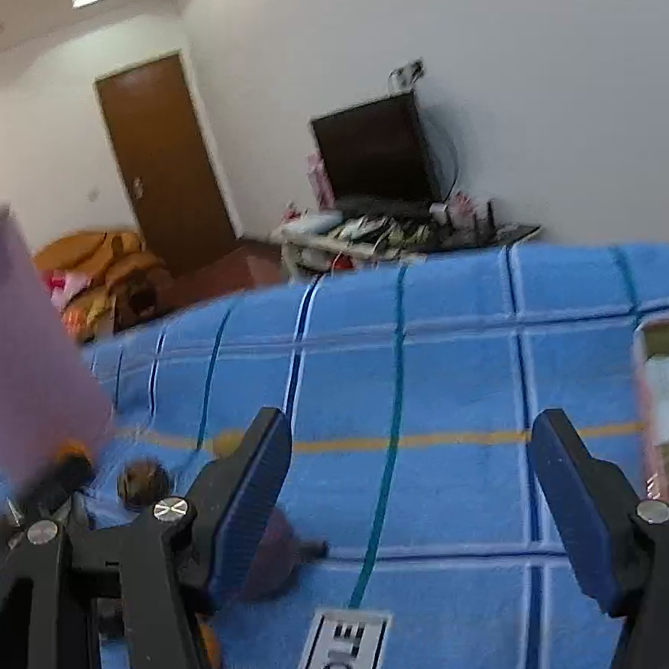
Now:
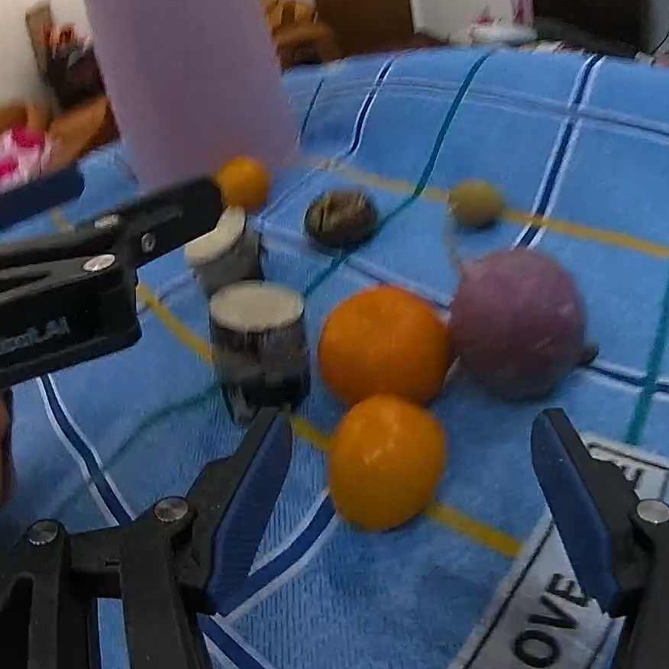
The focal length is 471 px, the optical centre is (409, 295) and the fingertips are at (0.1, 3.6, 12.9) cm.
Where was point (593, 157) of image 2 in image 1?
[318, 378]
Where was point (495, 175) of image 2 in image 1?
[248, 416]
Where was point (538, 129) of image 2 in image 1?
[274, 367]
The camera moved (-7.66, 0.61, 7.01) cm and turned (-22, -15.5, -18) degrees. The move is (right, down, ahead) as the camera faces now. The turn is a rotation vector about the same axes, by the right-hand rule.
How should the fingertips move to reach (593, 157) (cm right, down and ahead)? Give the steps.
Match in image 1: (318, 378)
Lens distortion: too large to triangulate
Depth by eye ≈ 24.5 cm
Right of the camera ≈ 10.5 cm
Down from the camera ≈ -7.8 cm
Offset = (right, down, depth) - fingertips = (10.5, -7.8, 24.5) - (0.1, 3.6, 12.9) = (10.4, -11.4, 11.6) cm
Between the fingers? no
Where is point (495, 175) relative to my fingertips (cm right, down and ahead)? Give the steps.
Match in image 1: (248, 416)
Lens distortion: too large to triangulate
Depth by eye ≈ 26.6 cm
Right of the camera ≈ 5.0 cm
Down from the camera ≈ -7.0 cm
Offset = (right, down, depth) - fingertips = (5.0, -7.0, 26.6) - (0.1, 3.6, 12.9) = (4.9, -10.6, 13.7) cm
Between the fingers? no
